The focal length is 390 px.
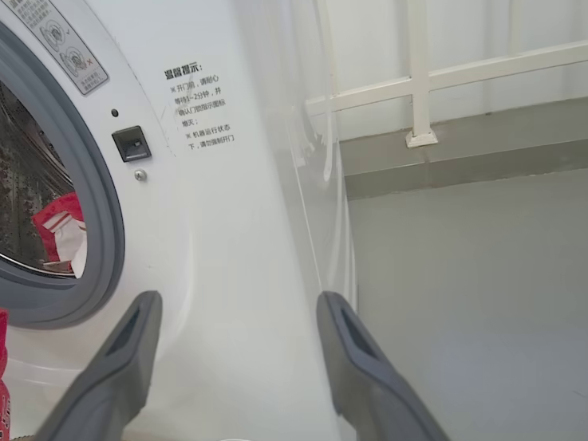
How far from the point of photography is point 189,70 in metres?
0.193

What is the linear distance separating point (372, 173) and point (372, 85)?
19.4 cm

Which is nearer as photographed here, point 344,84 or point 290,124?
point 290,124

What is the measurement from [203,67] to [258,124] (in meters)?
0.040

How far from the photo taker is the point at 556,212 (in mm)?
789

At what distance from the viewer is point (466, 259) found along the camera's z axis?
2.412 ft

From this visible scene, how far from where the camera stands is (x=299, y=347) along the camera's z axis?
11.49 inches

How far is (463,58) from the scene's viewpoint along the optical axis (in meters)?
0.893

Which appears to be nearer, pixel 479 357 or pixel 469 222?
pixel 479 357

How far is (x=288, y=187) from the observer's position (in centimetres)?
24.0

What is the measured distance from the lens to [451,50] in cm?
88.6

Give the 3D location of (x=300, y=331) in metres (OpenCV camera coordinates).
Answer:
(0.004, 0.079, 0.282)

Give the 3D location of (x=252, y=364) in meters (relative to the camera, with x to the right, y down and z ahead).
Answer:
(-0.033, 0.116, 0.311)

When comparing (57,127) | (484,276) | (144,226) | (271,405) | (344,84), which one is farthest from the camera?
(344,84)

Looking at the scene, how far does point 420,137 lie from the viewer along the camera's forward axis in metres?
0.977

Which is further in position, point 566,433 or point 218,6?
point 566,433

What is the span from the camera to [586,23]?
2.789ft

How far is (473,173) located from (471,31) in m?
0.286

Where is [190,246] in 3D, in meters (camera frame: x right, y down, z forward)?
(-0.070, 0.018, 0.259)

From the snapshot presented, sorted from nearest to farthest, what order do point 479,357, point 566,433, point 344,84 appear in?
point 566,433
point 479,357
point 344,84

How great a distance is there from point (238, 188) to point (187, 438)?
0.317m

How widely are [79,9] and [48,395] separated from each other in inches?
15.51

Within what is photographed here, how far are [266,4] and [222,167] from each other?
9.4 cm
